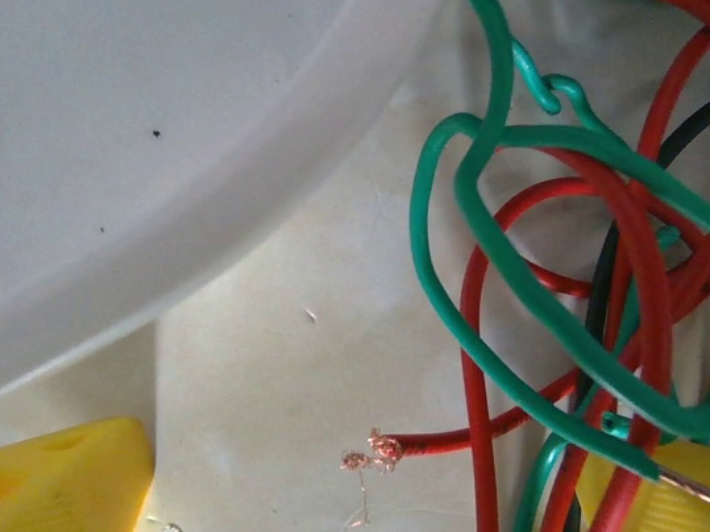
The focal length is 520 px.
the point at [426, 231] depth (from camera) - 4 in
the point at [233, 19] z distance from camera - 4 in
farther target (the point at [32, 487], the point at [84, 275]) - the point at [84, 275]
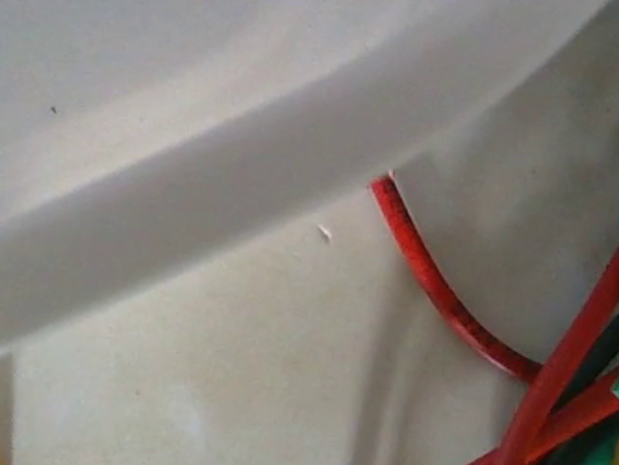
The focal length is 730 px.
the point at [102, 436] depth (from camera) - 4 in
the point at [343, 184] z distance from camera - 4 in
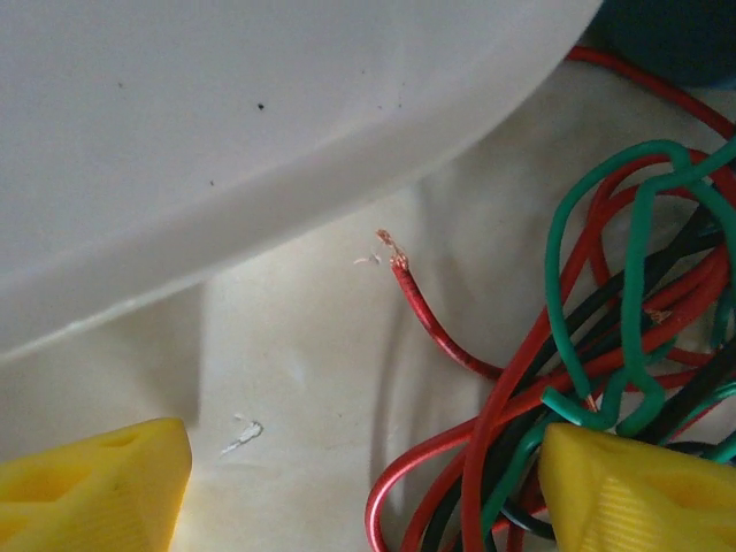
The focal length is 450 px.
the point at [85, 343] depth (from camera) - 4 in
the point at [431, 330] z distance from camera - 4 in
